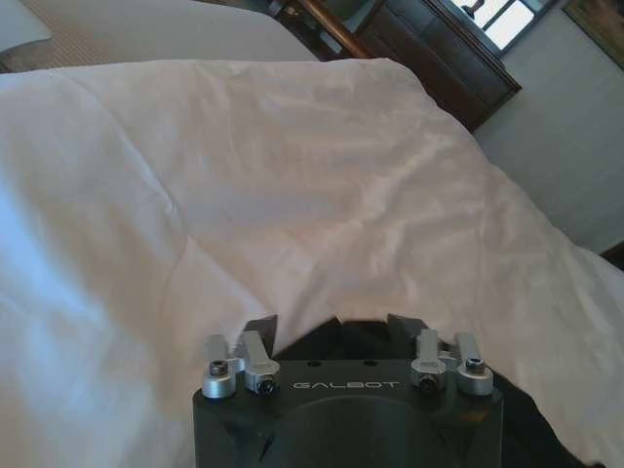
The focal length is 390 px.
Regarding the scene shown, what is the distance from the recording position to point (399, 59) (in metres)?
2.735

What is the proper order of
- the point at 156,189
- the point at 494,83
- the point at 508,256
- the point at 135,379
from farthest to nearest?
the point at 494,83
the point at 508,256
the point at 156,189
the point at 135,379

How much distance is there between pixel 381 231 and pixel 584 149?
10.718 feet

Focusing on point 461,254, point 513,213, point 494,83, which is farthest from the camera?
point 494,83

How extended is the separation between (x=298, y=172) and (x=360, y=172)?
0.506 ft

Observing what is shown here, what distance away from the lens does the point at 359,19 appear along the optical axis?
2860 mm

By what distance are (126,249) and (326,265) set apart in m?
0.179

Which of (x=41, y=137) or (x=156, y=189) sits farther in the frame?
(x=156, y=189)

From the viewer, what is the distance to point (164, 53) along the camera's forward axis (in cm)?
78.4

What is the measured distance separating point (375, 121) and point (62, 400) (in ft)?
2.300

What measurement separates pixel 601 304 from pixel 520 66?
2548mm

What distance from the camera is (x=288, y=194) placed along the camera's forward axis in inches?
15.34

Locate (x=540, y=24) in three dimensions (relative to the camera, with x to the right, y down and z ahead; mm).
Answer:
(1620, -1542, 2739)

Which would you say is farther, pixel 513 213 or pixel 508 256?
pixel 513 213

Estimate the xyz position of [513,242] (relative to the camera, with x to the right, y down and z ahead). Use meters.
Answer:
(0.441, 0.005, 0.850)

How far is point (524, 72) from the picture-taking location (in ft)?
9.484

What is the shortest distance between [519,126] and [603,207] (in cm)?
94.1

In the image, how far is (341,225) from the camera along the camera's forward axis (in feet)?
1.403

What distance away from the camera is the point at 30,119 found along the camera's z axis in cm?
22.5

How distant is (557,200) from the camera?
10.407 feet

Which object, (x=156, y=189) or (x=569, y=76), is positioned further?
(x=569, y=76)

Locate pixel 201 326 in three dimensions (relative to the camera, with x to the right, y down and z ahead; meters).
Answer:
(-0.073, 0.056, 0.249)

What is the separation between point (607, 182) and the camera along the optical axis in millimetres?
2995
